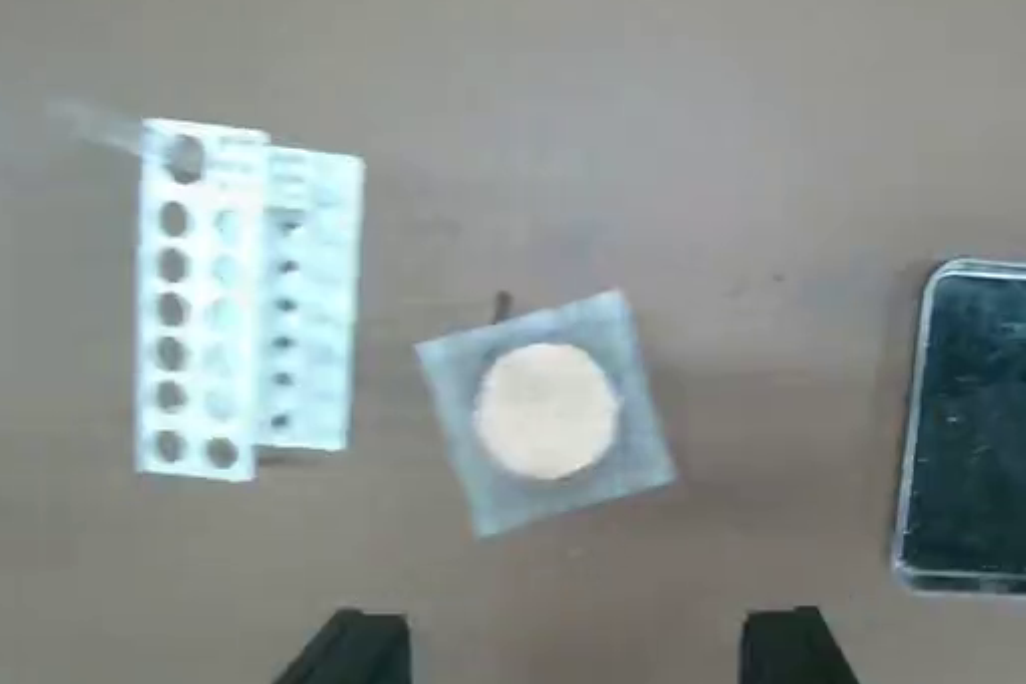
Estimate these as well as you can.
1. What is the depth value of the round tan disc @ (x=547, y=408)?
Around 46.4 centimetres.
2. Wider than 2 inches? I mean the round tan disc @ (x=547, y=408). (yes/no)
yes
